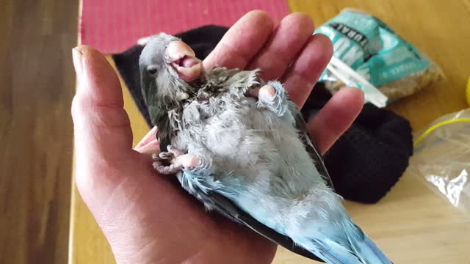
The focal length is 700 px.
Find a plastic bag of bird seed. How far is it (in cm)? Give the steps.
Position in the image: (374, 59)
Opposite edges: (316, 29), (427, 85)
Size in the image = √((427 - 316)² + (85 - 29)²) = 124 px
True size ≈ 9.1 cm
Depth = focal length × true size / size in the image = 700 × 9.1 / 124 = 51.4 cm
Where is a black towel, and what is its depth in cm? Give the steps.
Position in the image: (346, 157)
Opposite edges: (132, 47), (405, 168)
Size in the image = √((405 - 132)² + (168 - 47)²) = 299 px
True size ≈ 19.9 cm
Depth = focal length × true size / size in the image = 700 × 19.9 / 299 = 46.6 cm
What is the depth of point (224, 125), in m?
0.360
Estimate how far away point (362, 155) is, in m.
0.462
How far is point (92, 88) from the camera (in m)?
0.371
